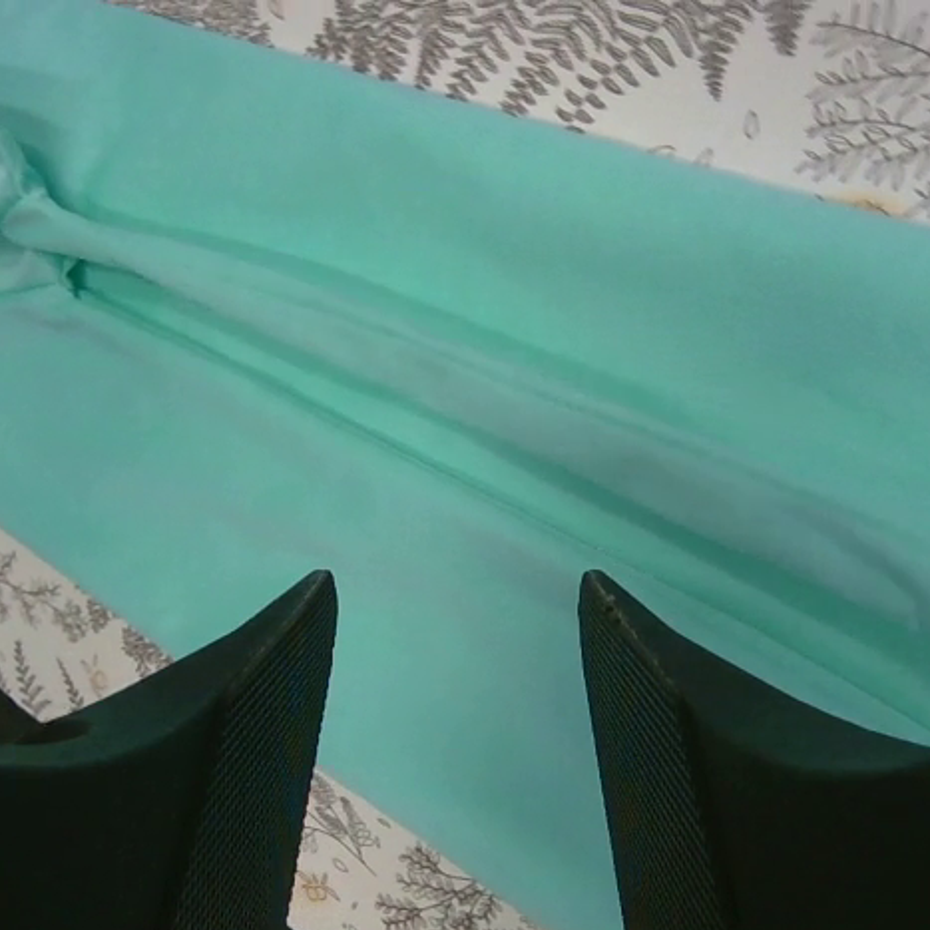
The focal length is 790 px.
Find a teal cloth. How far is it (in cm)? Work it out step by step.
Position in the image: (233, 317)
Edge pixels: (345, 781), (524, 122)
Span in the image = √((524 - 345)² + (781 - 122)²) = 683 px
Actual span ≈ 22.3 cm
Depth = focal length · actual span / span in the image = 790 · 22.3 / 683 = 25.8 cm
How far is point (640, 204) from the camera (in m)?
0.216
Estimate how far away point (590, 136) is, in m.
0.221
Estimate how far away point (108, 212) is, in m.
0.301
